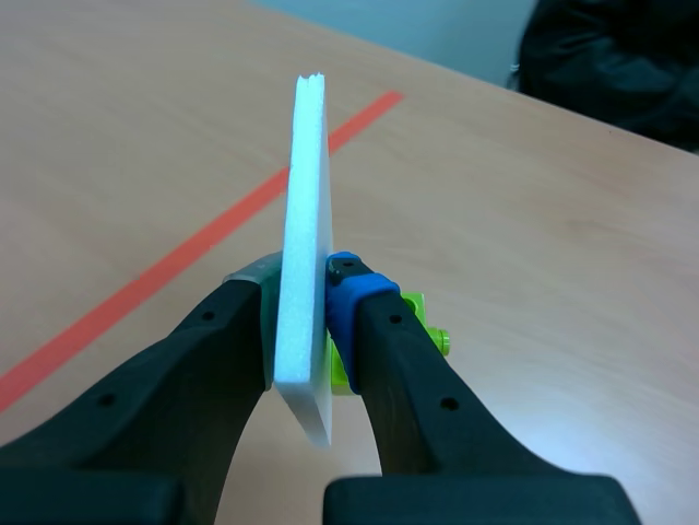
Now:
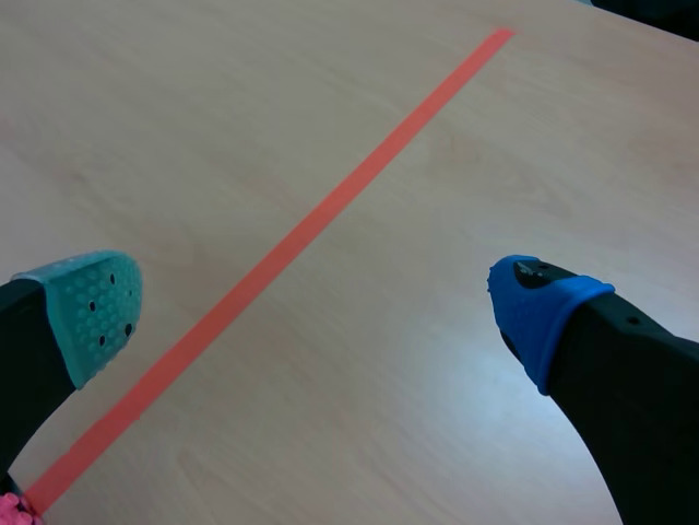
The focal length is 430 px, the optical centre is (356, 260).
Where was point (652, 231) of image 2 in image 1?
[549, 288]
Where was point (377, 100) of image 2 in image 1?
[250, 152]
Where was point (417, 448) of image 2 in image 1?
out of view
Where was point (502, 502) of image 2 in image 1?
out of view
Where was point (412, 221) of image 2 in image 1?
hidden
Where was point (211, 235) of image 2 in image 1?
[4, 298]
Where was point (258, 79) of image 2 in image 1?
[118, 128]
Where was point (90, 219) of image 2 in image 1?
out of view
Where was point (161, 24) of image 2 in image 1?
[19, 73]
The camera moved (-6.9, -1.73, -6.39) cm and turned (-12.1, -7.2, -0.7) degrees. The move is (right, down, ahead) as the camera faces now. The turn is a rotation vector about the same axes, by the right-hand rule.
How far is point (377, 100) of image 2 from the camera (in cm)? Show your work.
Same point in image 1: (250, 152)
Lens distortion: small
Corrected for the turn = (250, 152) rotated by (12.1, 7.2, 0.7) degrees = (302, 51)
Parallax in x = 302 − 377 = -75 px
Pixels from centre = 302 − 356 = -54 px
Depth = (focal length × move right − pixels from centre × move ahead) / parallax = (430 × (-6.9) − (-54) × (-6.39)) / (-75) = (-2967 − 345.06) / (-75) = -3312.06 / (-75) = 44.2 cm
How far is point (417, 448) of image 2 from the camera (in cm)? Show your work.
Same point in image 1: out of view, so can't triangulate
Estimated depth ≈ 28.0 cm
